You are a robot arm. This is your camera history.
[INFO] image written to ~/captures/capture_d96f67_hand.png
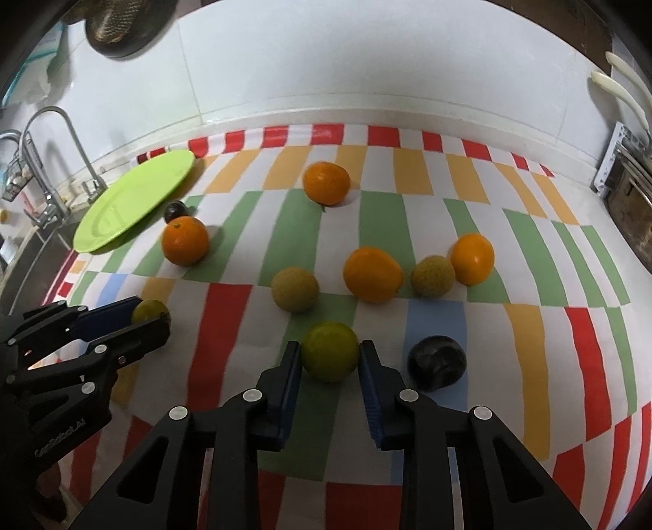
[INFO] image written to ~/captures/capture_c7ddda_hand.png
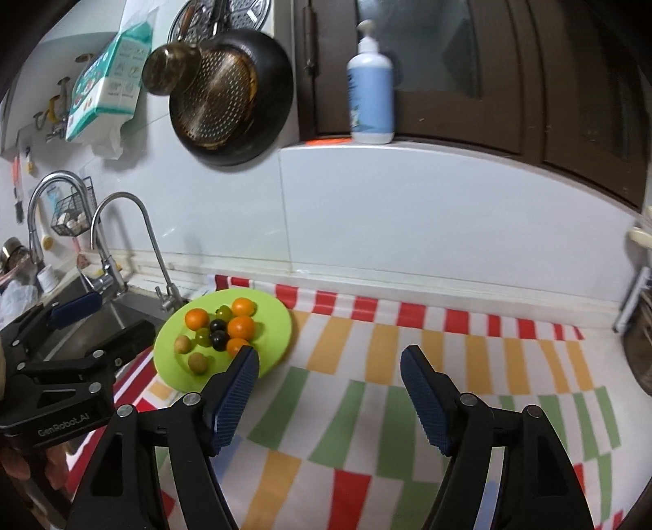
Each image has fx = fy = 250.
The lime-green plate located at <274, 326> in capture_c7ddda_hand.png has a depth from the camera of 35.7 centimeters.
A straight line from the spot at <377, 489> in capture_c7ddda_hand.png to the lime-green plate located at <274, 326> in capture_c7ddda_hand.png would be 25.7 centimeters long.
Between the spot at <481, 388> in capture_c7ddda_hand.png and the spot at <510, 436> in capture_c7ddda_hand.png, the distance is 25.4 centimeters.
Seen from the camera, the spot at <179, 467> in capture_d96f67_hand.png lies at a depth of 4.3 centimeters.
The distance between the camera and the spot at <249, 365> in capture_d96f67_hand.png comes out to 13.3 centimeters.
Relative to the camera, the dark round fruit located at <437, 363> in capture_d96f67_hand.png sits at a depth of 10.6 centimeters.
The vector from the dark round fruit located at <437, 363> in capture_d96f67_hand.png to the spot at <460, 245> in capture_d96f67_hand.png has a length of 8.2 centimeters.
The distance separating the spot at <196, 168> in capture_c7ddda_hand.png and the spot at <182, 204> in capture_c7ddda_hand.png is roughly 8.7 centimeters.
